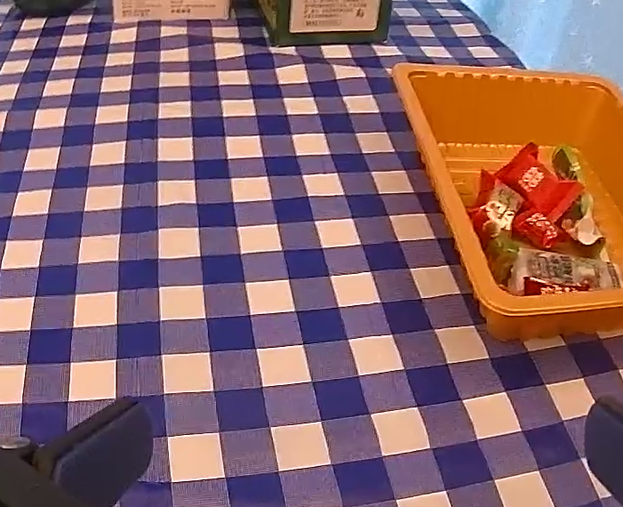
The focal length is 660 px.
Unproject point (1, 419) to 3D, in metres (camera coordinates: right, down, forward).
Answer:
(-0.177, 0.093, 0.339)

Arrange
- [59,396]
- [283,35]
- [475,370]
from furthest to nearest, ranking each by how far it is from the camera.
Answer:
[283,35]
[475,370]
[59,396]

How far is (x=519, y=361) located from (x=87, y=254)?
0.292 m

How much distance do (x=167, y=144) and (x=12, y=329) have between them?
0.211 meters

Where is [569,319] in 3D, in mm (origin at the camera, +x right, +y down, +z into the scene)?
(159, 42, 390)

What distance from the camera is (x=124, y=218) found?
0.466 meters

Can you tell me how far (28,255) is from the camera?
431mm

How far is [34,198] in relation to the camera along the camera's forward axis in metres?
0.473

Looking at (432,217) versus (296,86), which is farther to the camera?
(296,86)

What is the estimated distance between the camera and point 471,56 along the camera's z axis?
2.274ft

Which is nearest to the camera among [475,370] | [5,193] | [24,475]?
[24,475]

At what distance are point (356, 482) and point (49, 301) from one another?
224 millimetres

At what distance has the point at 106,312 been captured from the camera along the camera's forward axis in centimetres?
40.3

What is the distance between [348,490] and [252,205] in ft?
0.767

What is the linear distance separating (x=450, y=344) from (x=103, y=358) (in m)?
0.211

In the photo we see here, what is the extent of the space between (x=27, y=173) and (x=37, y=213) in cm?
5.0

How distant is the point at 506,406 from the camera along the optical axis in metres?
0.372

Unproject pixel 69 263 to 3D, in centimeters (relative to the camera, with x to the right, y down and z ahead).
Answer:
(-16.4, 0.7, 43.0)

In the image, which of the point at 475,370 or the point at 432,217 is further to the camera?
the point at 432,217

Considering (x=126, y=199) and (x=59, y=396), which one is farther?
(x=126, y=199)

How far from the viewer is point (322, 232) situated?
0.473 meters

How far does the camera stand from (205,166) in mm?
517

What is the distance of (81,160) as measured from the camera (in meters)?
0.509
